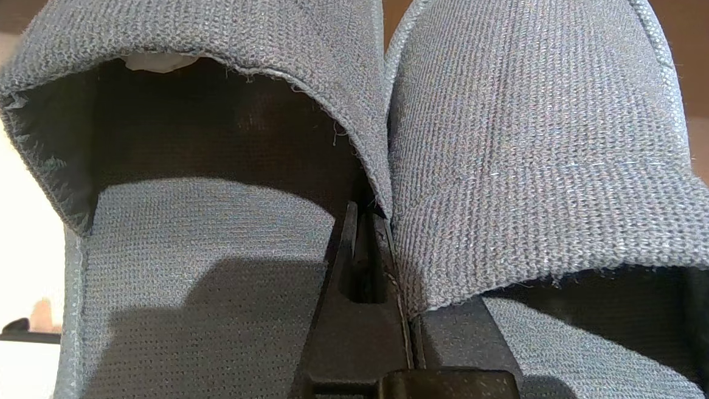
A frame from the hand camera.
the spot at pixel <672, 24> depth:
84.3 centimeters
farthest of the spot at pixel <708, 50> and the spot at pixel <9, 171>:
The spot at pixel <708, 50>
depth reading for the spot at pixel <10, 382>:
36.9 centimeters
